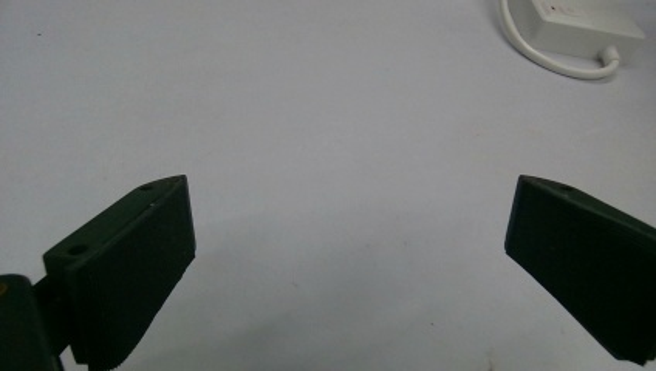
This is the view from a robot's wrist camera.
(1) From where the camera stands, is point [195, 91] or point [217, 249] closer?
Solution: point [217, 249]
(2) depth of point [287, 336]
Solution: about 11.9 centimetres
(3) Could you figure out which of point [607, 64] and point [20, 70] is farther away?
Solution: point [607, 64]
(4) At what distance from the camera does point [373, 56] appear?
Solution: about 24.2 centimetres
(5) Tell me the distance between the camera and point [444, 78].
Solution: about 23.6 centimetres
(6) What distance is there between point [195, 91] and point [444, 78]?
Solution: about 16.6 centimetres
